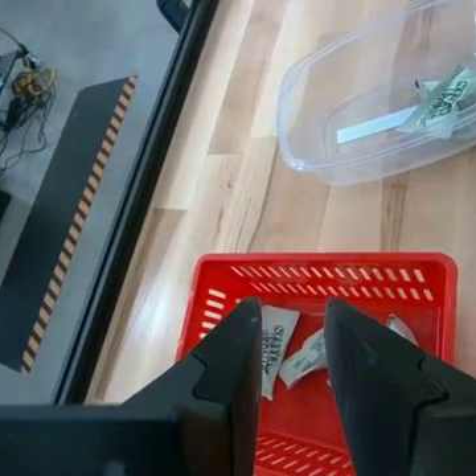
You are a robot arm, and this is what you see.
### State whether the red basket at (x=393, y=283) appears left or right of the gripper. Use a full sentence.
To line up with the red basket at (x=393, y=283), the gripper must shift right.

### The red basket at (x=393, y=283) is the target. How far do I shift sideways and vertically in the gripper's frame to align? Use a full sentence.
The sideways and vertical offset from the gripper's axis to the red basket at (x=393, y=283) is 2.5 inches to the right and 1.7 inches down.

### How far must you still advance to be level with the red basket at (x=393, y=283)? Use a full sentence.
Along the gripper's pointing direction, the red basket at (x=393, y=283) lies ahead of the fingertips by 4.4 inches.

